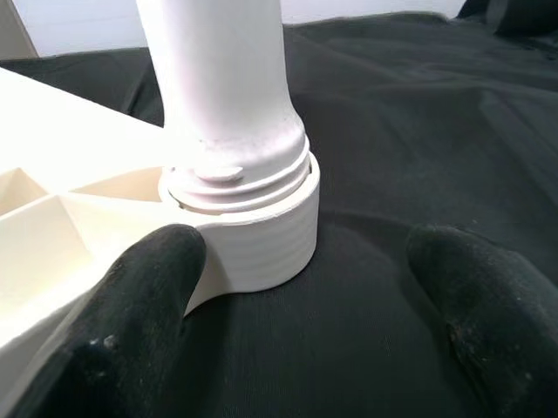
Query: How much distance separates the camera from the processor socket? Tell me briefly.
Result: The camera can't see the processor socket from here.
Query: What depth would a depth sensor at the camera report for the round socket? Tell me briefly.
Result: 10.4 centimetres or so.
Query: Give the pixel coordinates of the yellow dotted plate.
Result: I'd need a view that shows the yellow dotted plate, and this one doesn't.
